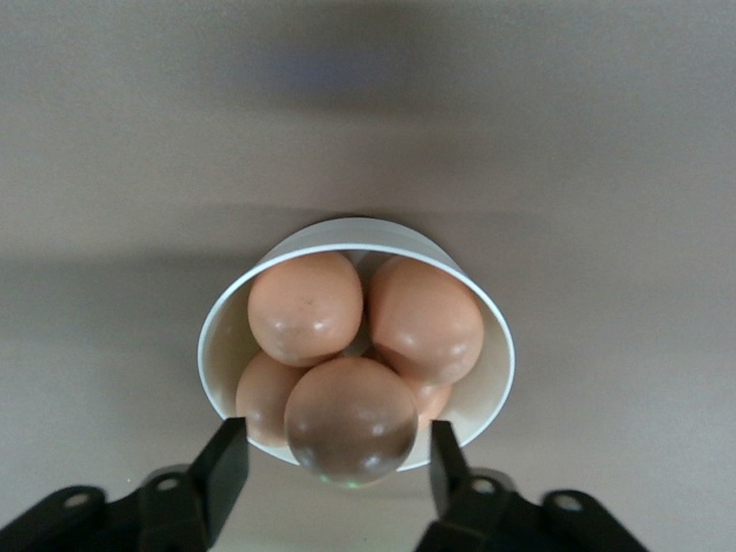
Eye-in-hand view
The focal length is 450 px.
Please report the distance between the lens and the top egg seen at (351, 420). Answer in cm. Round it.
13
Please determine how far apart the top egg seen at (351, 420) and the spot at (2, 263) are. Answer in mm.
176
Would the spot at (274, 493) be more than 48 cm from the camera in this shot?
No
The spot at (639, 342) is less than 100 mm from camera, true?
No
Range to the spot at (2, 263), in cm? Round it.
20
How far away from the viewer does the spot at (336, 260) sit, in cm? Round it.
16
